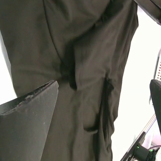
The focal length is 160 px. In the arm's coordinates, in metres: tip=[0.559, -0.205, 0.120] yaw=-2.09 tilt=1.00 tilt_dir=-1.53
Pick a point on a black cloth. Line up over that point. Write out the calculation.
Black cloth: at (74, 38)
Spot straight below the gripper: (44, 60)
Offset right in the image ~ 0.048 m
Offset up in the image ~ 0.018 m
Image right, in the arm's axes = (cos(yaw), sin(yaw)) = (cos(-2.09), sin(-2.09)) = (-0.496, -0.868)
Image up, in the arm's axes = (-sin(yaw), cos(yaw)) = (0.868, -0.496)
Move = offset right * image right + offset up * image up = 0.048 * (-0.496, -0.868) + 0.018 * (0.868, -0.496) = (-0.008, -0.051) m
New position = tip + move = (0.559, -0.205) + (-0.008, -0.051) = (0.551, -0.256) m
Length of the move = sqrt((-0.008)**2 + (-0.051)**2) = 0.052 m
Lined up before moving (within 0.02 m)? 0.052 >= 0.02, so no
